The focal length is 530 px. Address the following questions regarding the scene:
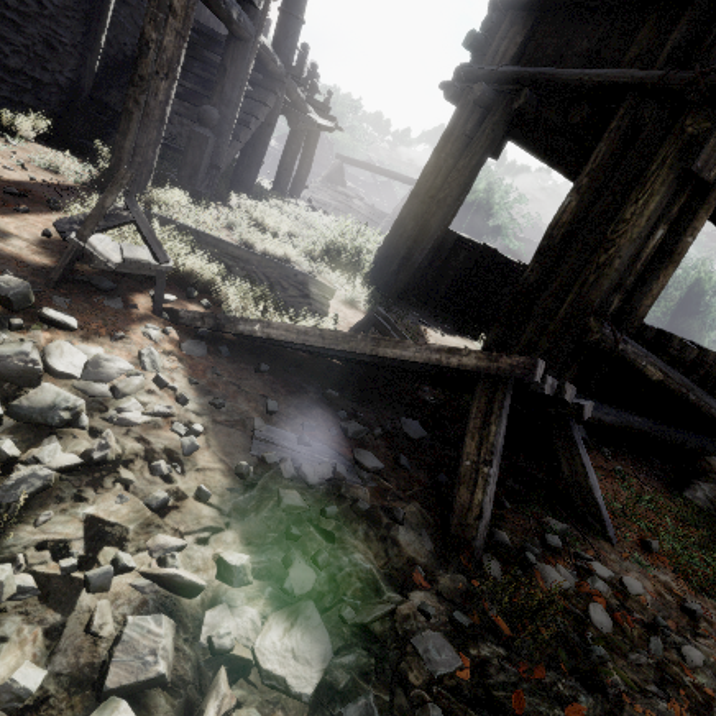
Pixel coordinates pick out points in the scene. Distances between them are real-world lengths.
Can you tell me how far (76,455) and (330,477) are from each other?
3.51 feet

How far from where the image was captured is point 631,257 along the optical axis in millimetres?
4624

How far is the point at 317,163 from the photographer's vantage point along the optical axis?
154 feet

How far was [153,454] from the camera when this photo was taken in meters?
2.09

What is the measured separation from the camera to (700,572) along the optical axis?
310cm

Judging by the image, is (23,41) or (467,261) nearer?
(23,41)

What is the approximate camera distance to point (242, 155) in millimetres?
9533

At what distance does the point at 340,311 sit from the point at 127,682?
4.17 meters

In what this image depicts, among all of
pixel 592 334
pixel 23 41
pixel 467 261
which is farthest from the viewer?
pixel 467 261

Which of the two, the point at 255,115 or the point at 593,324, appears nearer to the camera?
the point at 593,324

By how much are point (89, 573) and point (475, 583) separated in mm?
1400

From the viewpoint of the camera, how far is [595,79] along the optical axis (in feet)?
16.7

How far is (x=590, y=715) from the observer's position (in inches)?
72.7

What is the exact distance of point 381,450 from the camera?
2.84 m

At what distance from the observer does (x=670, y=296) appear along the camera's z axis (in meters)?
34.8

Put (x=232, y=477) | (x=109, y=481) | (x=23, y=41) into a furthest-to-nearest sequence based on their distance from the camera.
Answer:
(x=23, y=41)
(x=232, y=477)
(x=109, y=481)

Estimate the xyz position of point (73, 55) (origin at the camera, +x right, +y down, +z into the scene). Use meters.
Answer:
(-3.89, -4.12, 6.89)

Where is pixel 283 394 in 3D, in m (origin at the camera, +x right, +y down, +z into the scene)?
(-0.43, 0.21, 2.94)

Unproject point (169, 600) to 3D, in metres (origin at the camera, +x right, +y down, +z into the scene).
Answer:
(-0.60, 0.77, 1.65)

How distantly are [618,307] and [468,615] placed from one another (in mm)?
3751

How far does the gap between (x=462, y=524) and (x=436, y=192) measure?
5.41m

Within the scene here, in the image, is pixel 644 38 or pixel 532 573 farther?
pixel 644 38

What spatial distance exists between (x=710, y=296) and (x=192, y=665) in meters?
40.5
